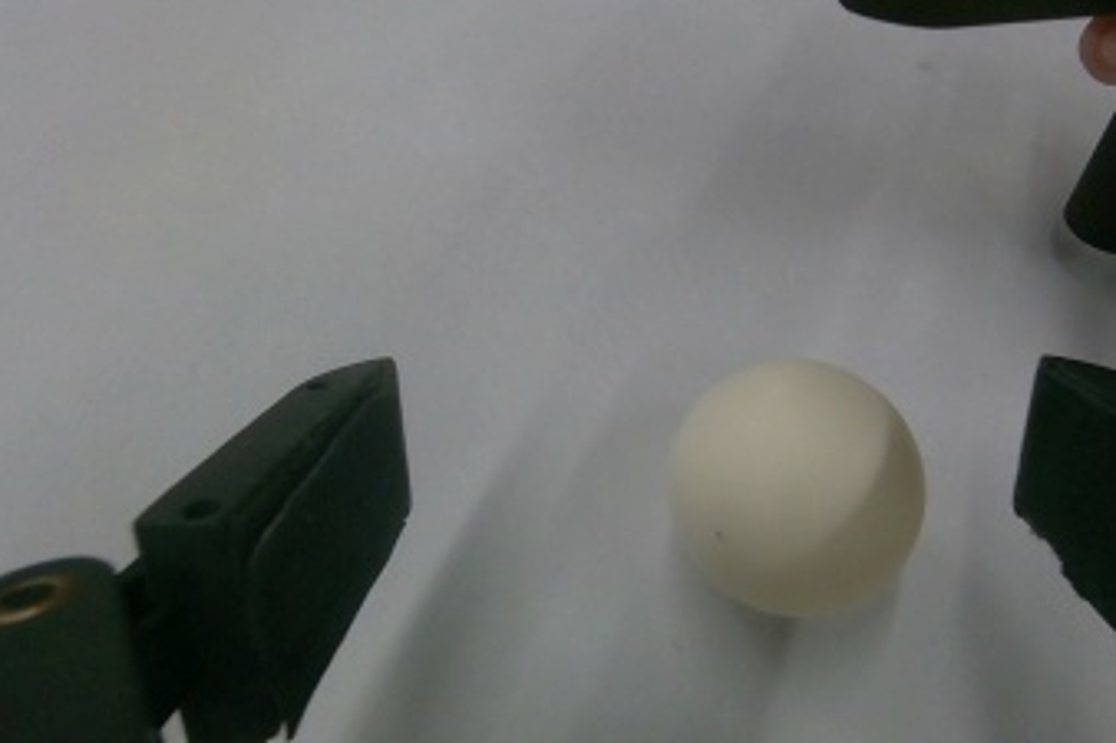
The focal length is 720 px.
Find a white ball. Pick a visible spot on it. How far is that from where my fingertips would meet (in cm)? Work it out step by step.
Where the fingertips would meet: at (698, 394), depth: about 11.4 cm
White ball: at (794, 454), depth: about 10.3 cm
Ahead = object depth - fingertip depth = 10.3 - 11.4 = -1.1 cm
Right of the fingertips: about 1.3 cm
Down from the fingertips: about 0.8 cm
Distance = sqrt(ahead^2 + right^2 + down^2) = sqrt((-1.1)^2 + 1.3^2 + 0.8^2) = 1.9 cm
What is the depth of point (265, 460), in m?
0.067
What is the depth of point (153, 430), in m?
0.131
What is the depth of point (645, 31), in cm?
23.4
